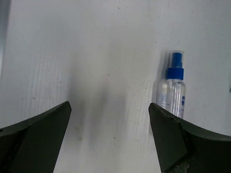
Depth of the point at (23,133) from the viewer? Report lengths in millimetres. roughly 74 mm
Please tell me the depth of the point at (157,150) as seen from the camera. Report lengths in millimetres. roughly 123 mm
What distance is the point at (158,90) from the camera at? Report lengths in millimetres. roughly 223 mm
